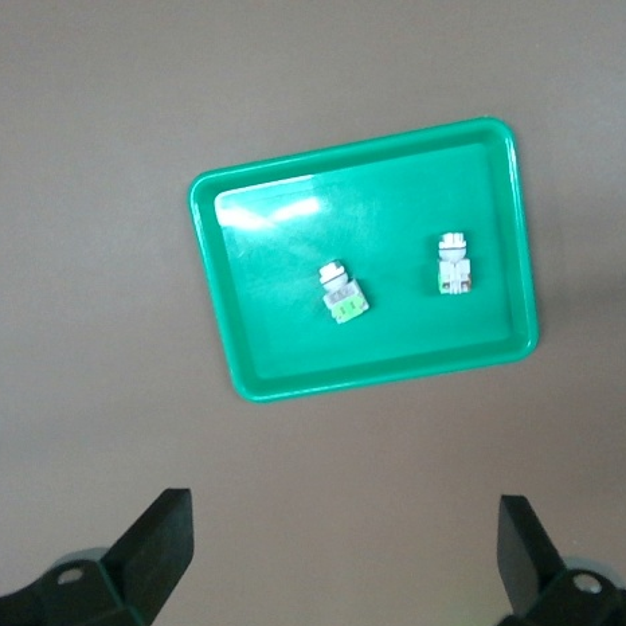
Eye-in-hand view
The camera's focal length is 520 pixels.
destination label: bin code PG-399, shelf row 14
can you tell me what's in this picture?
a green rectangular tray holding two small white plastic parts sits on a plain brownish-grey surface, with two black gripper fingers at the bottom edge.
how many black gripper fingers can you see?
two
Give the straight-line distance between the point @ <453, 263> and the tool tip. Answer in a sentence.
The separation between the fingertips and the point @ <453, 263> measures 39.5 centimeters.
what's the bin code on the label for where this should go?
PG-399
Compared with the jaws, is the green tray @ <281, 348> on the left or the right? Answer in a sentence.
In this image, the green tray @ <281, 348> sits on the gripper's left.
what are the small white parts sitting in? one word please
tray
